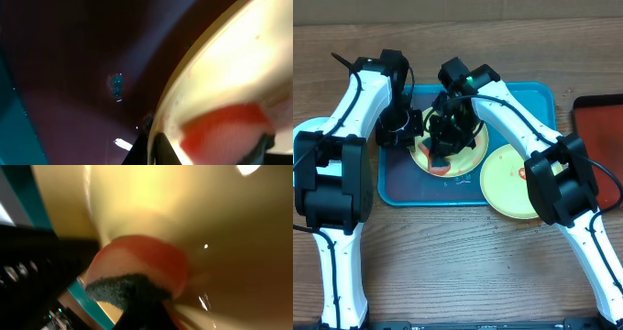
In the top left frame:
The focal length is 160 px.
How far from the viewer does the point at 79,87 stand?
2.96 inches

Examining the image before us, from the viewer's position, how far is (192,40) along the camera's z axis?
0.240ft

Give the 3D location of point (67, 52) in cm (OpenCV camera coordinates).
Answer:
(-3.2, -1.2, 6.6)

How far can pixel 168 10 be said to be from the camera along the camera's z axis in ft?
0.198

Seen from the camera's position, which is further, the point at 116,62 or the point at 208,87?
the point at 208,87

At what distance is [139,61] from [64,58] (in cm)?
3.1

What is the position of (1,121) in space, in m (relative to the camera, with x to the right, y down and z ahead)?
(-0.065, 0.017, 0.073)

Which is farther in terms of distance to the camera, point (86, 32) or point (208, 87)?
point (208, 87)

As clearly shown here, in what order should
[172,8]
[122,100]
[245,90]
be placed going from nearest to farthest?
[172,8]
[122,100]
[245,90]

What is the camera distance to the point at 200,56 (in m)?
0.086

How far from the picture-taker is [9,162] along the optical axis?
83mm

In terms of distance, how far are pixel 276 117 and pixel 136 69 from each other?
11.7 centimetres

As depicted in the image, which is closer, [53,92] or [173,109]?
[53,92]

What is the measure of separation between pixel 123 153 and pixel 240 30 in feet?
0.338

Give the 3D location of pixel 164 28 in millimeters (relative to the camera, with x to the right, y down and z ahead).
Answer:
(7, -22, 65)

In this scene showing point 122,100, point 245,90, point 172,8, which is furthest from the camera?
point 245,90

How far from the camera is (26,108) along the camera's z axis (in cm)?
7.8

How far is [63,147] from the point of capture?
0.096 meters

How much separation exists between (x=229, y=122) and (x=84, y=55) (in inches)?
3.68

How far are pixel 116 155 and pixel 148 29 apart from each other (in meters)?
0.085

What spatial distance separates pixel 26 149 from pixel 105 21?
8.1cm

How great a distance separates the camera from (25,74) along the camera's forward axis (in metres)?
0.069

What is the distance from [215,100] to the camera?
4.08 inches
